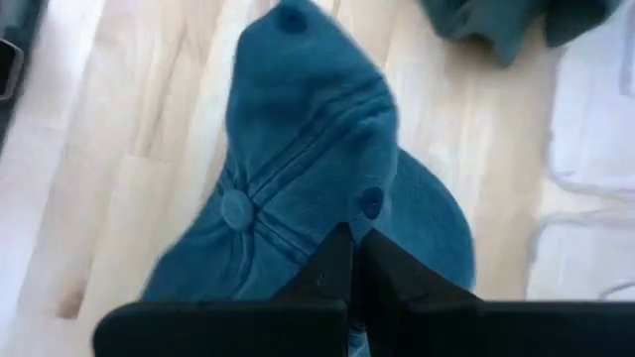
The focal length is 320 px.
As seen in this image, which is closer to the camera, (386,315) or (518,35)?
(386,315)

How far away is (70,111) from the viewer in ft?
0.91

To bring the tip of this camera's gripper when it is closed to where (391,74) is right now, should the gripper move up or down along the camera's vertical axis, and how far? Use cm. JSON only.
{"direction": "up", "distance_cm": 10.7}

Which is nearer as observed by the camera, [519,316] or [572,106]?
[519,316]

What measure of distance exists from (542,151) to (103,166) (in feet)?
1.21

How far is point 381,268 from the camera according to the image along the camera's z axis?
0.234ft

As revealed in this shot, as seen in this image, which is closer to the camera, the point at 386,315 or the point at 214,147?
the point at 386,315

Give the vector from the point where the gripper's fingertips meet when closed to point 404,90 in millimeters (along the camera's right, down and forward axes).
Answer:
(60, -93, 158)

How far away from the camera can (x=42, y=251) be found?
0.27 meters

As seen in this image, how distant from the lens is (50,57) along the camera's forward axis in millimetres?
282

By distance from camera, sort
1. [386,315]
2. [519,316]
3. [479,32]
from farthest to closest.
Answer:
[479,32] > [386,315] > [519,316]

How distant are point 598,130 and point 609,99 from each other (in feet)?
0.09

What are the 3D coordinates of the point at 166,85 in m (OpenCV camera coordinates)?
(-0.133, -0.082, 0.275)

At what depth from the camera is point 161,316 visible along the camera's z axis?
35mm

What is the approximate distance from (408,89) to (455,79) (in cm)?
4.1

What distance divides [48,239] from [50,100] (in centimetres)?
12.1

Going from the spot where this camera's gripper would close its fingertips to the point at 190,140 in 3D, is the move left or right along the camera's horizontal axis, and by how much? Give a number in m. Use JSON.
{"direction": "left", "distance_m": 0.121}

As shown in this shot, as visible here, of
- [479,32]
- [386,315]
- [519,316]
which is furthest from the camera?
[479,32]

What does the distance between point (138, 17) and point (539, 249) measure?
1.287 ft

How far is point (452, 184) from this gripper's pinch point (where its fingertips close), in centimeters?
18.0

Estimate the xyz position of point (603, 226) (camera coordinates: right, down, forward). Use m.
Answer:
(0.229, 0.037, 0.255)

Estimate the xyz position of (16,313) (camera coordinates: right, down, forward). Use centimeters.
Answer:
(-25.2, 11.1, 26.3)

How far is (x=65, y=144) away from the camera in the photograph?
0.27 meters

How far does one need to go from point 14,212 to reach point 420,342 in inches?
13.95

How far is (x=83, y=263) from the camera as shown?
265mm

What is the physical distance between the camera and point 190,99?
0.27 metres

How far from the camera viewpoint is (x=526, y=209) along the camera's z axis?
10.12 inches
